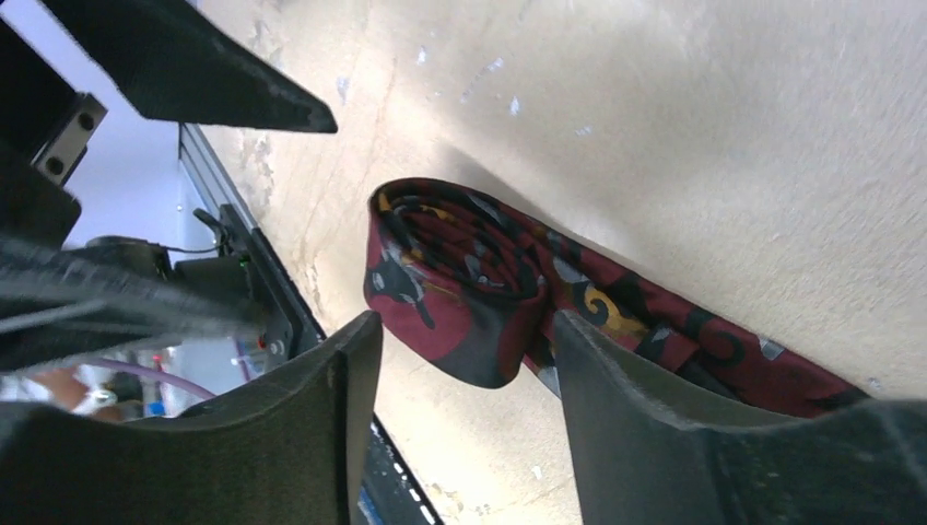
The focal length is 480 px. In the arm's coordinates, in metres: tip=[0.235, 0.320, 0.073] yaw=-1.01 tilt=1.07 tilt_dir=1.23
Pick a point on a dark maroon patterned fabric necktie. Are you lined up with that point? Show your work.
Dark maroon patterned fabric necktie: pixel (488, 259)
Going straight down, the gripper lands at: (529, 306)
Error right in the picture ≈ -0.033 m
Error up in the picture ≈ 0.014 m
Picture right, in the arm's axes = (cos(yaw), sin(yaw)) = (cos(-1.01), sin(-1.01)) = (0.532, -0.847)
Picture up, in the arm's axes = (-sin(yaw), cos(yaw)) = (0.847, 0.532)
Move = error right * picture right + error up * picture up = -0.033 * (0.532, -0.847) + 0.014 * (0.847, 0.532) = (-0.006, 0.035) m
Target = tip + move = (0.235, 0.320) + (-0.006, 0.035) = (0.229, 0.355) m
Length of the move = sqrt((-0.006)^2 + 0.035^2) = 0.036 m
Lined up (within 0.02 m)? 0.036 >= 0.02, so no
